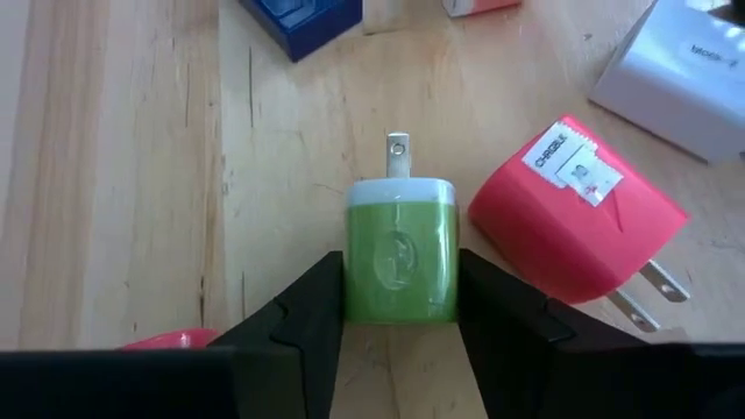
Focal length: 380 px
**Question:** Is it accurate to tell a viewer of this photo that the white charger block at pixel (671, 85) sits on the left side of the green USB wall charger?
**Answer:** No.

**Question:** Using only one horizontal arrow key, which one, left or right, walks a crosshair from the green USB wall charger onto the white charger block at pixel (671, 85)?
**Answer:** Right.

